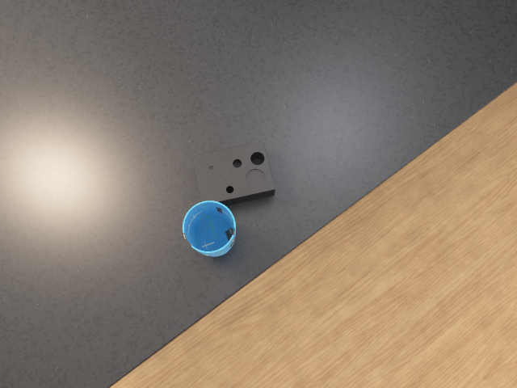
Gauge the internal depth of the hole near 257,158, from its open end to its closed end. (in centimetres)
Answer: 3.8 cm
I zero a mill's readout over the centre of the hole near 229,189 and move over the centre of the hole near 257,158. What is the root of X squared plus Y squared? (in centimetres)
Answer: 8.2 cm
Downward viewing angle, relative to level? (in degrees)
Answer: 75 deg
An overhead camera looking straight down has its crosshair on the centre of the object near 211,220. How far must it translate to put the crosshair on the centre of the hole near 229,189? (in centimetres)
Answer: 8.9 cm
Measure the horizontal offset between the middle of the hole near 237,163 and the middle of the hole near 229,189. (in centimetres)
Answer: 5.5 cm
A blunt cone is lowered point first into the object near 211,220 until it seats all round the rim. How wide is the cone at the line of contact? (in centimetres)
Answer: 8.6 cm
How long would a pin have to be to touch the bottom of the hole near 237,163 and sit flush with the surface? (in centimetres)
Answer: 2.0 cm
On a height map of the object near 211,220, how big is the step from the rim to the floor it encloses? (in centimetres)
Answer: 10.5 cm
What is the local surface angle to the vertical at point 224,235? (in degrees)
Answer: 90 deg
